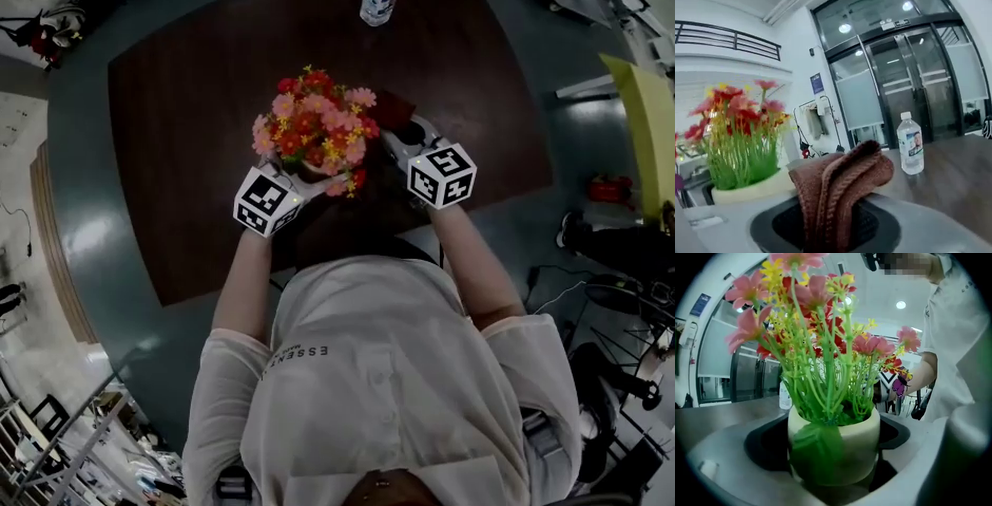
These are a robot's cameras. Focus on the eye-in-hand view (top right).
[INFO] depth of the bottle seen at x=911, y=144: 0.30 m
[INFO] distance between point x=785, y=159 and the bottle seen at x=911, y=144: 3.17 m
[INFO] point x=864, y=111 depth: 2.53 m
[INFO] which nearer point x=775, y=79 vs point x=785, y=159: Point x=775, y=79
[INFO] depth reading for point x=762, y=47: 2.35 m
[INFO] point x=792, y=104 rearward offset from point x=872, y=49: 0.77 m
[INFO] distance point x=872, y=49 to point x=792, y=104: 2.41 m
[INFO] d(point x=775, y=79, point x=762, y=47): 1.08 m
